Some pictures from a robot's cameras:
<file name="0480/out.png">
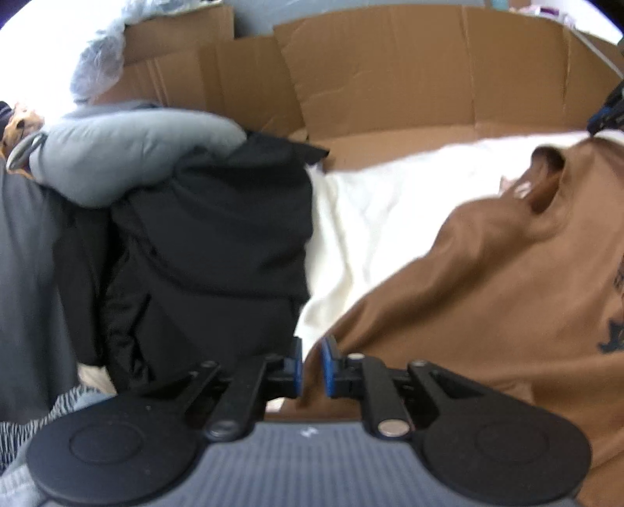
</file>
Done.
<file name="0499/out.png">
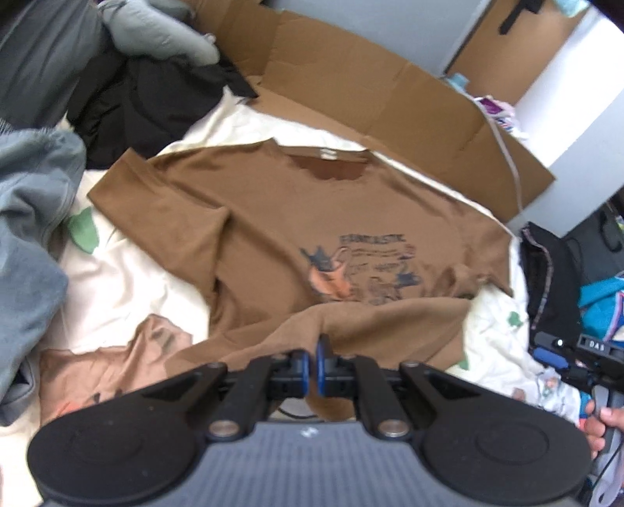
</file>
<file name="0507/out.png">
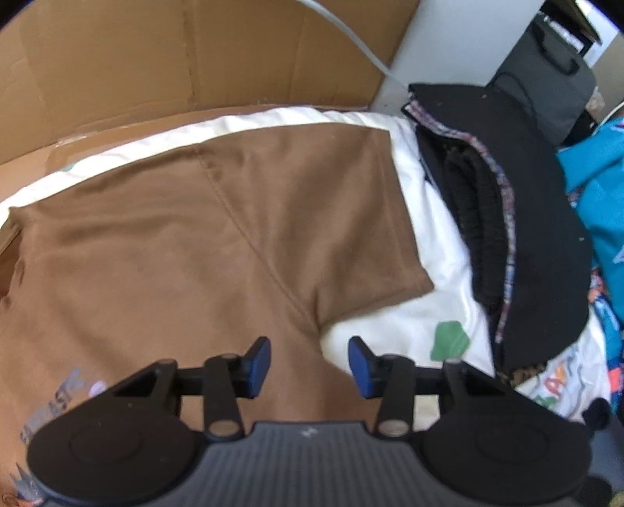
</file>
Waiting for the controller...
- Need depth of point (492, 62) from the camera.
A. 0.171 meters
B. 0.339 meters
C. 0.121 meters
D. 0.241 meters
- D.
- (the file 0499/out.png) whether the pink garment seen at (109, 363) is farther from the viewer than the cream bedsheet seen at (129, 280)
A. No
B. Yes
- A.
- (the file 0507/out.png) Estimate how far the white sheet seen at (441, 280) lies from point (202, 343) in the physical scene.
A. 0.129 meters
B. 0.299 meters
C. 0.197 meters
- C.
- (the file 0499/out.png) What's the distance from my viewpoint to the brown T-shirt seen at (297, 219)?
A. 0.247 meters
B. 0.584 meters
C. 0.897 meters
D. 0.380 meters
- D.
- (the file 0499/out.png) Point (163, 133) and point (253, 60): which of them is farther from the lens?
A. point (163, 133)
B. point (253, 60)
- B.
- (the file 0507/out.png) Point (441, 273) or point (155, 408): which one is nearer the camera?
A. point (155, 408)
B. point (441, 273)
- A.
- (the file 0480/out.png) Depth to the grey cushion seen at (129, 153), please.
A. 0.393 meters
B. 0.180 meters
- B.
